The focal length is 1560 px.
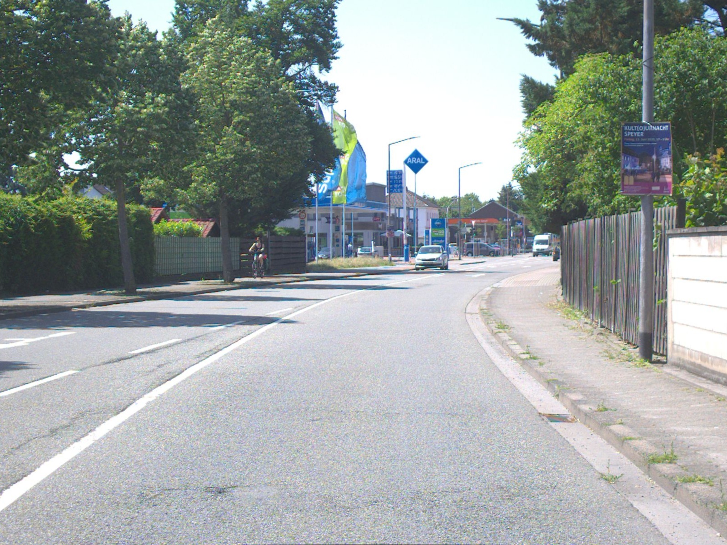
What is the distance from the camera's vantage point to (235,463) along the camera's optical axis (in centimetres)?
1079

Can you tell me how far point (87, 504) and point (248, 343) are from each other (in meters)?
14.4

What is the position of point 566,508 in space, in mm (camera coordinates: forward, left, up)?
(9114, -1189, -1375)

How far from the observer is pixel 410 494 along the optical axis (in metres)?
9.48

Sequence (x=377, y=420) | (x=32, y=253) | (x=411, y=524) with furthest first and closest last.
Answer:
(x=32, y=253)
(x=377, y=420)
(x=411, y=524)

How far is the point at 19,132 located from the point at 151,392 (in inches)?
677

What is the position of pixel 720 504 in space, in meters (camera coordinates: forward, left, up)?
(8.73, -2.00, -1.29)

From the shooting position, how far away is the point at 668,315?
19.7 meters

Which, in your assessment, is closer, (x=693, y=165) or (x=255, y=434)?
(x=255, y=434)

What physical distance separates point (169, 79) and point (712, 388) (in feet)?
98.0

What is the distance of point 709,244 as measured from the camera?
53.8 feet

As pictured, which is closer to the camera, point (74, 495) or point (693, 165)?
point (74, 495)

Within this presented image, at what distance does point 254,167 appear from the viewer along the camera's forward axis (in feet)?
176

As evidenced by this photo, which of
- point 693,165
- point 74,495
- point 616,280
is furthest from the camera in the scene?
point 616,280

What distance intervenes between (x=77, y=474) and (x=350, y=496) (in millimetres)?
1961

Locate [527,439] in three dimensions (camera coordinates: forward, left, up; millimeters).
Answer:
(12327, -1301, -1317)

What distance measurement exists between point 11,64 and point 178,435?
1911 cm

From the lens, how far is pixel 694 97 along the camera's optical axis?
76.3ft

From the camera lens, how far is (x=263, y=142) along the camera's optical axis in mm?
52556

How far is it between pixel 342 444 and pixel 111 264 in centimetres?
3687

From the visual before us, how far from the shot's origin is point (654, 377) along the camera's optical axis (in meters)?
16.7

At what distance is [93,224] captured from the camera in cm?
4575

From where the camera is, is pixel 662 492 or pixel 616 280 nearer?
pixel 662 492
